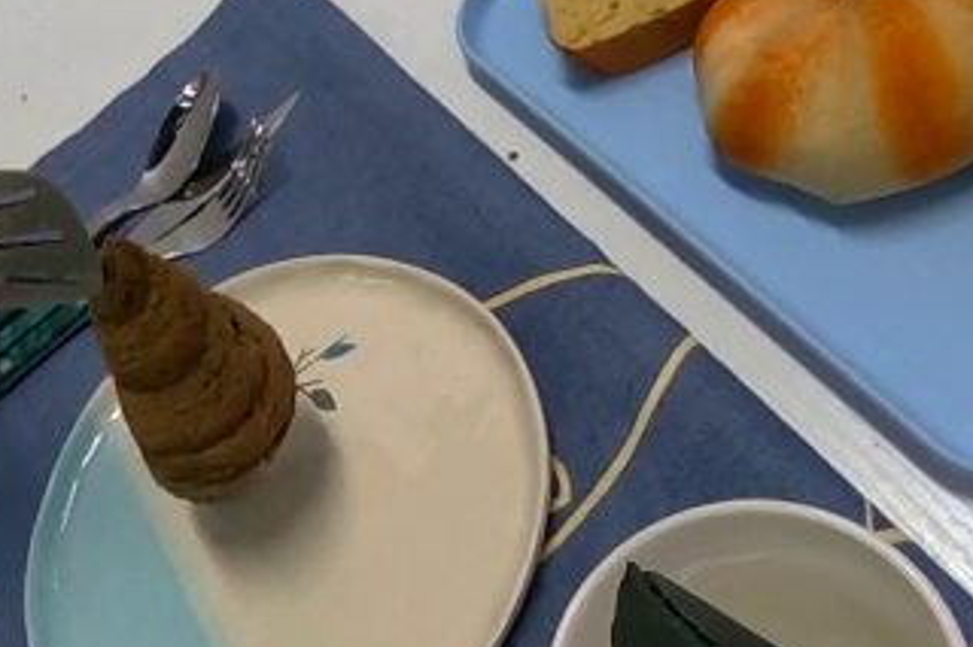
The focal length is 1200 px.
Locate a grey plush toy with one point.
I don't see the grey plush toy anywhere in the frame.
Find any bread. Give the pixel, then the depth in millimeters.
193,372, 370 mm
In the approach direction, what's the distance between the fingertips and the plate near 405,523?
Around 154 mm
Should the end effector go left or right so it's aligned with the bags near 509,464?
I don't see the bags anywhere in the frame.
